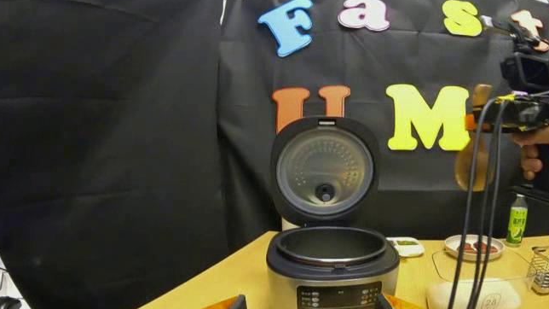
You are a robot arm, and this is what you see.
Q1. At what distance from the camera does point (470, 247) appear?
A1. 63.3 centimetres

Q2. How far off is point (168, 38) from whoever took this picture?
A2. 99.6 centimetres

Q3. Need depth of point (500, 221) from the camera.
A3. 77.7 centimetres

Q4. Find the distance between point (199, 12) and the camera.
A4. 111.8 centimetres

